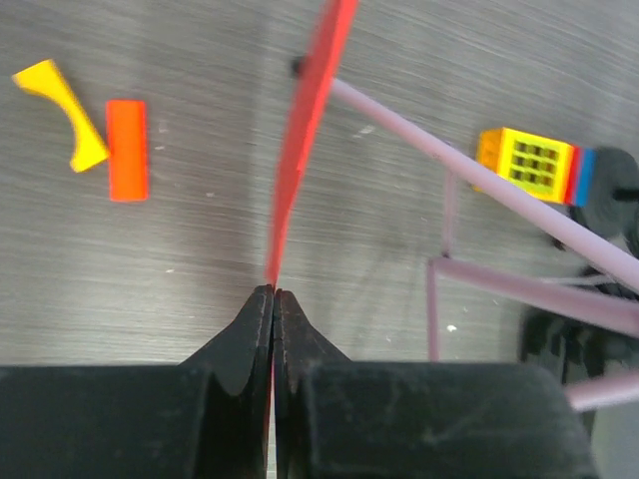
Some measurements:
**From where the camera sits, does the surface at 441,115 lie nearer than the surface at 560,107? Return a boolean.**
True

**Taking the surface at 57,308 as the reference, how far behind it is the surface at 617,446 in depth?**
6.4 in

**Compute the depth of the surface at 542,79 in camera coordinates.**
20.0 in

**what depth is the surface at 30,355 at**
12.4 in

**Estimate depth: the surface at 507,82.**
19.1 in

